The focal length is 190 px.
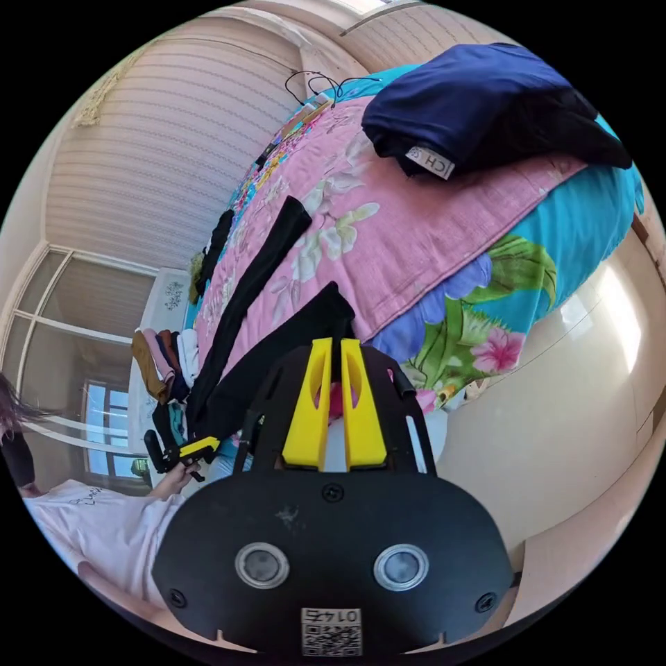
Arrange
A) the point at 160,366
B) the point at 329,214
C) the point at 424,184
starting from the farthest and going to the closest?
the point at 160,366 > the point at 329,214 > the point at 424,184

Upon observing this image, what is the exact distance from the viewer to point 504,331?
0.407ft

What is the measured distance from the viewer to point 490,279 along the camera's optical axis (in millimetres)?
108

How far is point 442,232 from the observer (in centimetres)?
11.9

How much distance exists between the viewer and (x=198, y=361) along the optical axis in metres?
0.76

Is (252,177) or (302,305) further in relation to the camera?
(252,177)

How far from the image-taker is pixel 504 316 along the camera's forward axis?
117mm

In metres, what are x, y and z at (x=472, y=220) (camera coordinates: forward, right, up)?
(0.103, 0.099, 0.086)

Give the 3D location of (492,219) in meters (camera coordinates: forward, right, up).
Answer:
(0.094, 0.111, 0.085)

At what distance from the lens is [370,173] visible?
183mm

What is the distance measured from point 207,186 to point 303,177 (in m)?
1.53

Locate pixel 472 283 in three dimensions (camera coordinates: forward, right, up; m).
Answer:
(0.116, 0.099, 0.041)

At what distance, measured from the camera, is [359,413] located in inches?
2.88

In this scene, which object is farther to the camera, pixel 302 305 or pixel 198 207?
pixel 198 207

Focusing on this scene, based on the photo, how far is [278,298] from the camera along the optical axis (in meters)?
0.27

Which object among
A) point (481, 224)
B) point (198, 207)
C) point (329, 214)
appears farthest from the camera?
point (198, 207)

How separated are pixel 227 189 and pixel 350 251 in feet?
5.81

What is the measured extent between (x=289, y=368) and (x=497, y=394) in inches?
23.79

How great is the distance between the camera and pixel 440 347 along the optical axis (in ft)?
0.49

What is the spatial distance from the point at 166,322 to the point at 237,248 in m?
1.38

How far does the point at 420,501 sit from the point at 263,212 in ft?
1.95

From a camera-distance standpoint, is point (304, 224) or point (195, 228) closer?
point (304, 224)

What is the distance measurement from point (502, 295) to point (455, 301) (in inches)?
1.50
